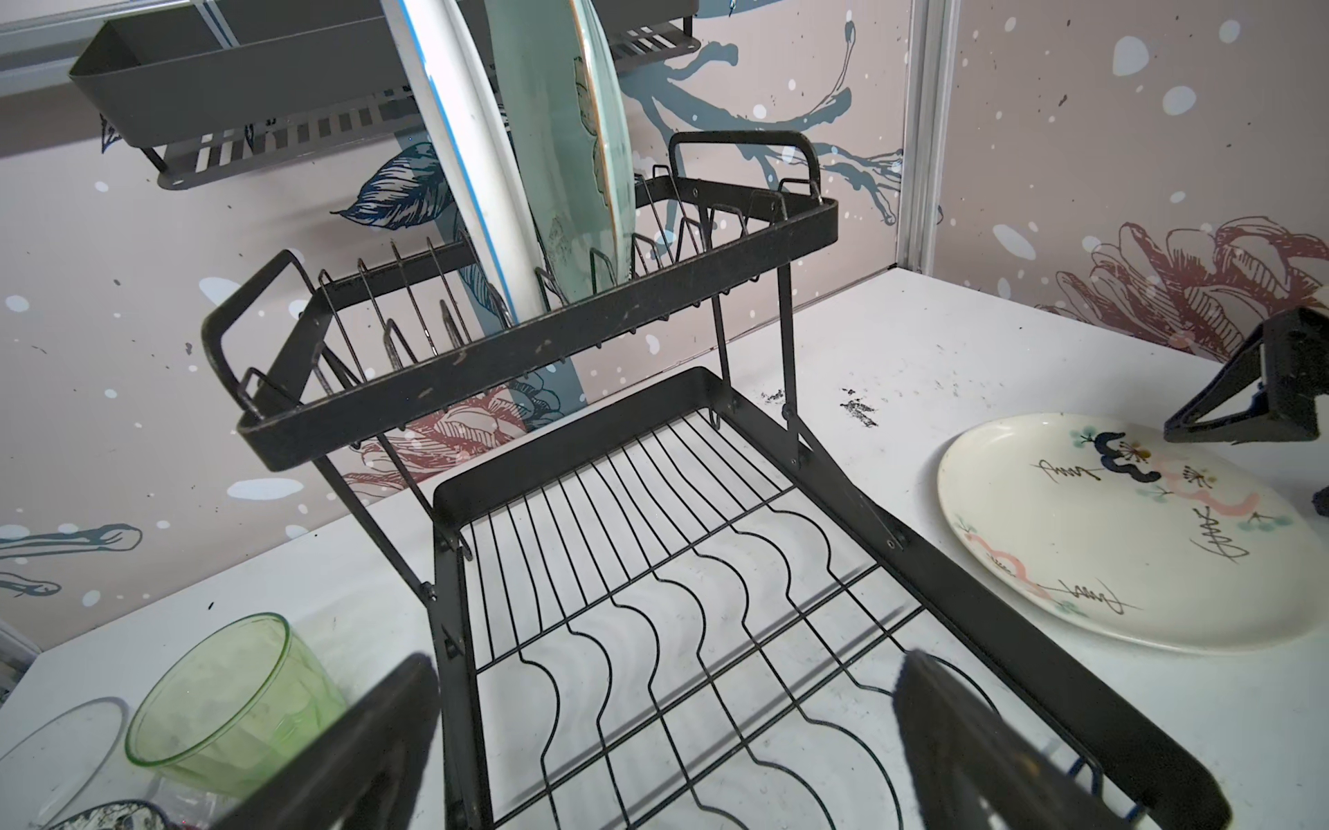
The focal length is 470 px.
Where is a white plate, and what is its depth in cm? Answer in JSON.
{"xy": [436, 47], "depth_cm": 14.3}
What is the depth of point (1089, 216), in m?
0.535
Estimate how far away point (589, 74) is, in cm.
16.3
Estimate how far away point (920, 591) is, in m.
0.297
